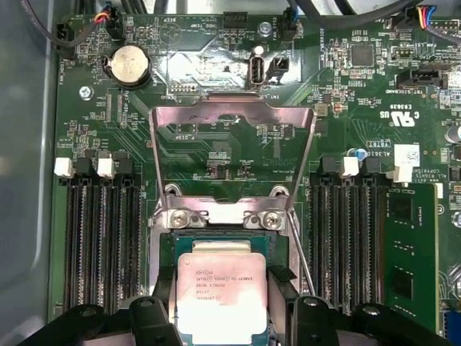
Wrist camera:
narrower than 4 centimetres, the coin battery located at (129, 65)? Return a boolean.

true

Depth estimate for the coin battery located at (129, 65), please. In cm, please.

16.3 centimetres

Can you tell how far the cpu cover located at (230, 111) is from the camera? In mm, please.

164 millimetres

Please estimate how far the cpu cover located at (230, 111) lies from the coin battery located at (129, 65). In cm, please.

5.7 centimetres

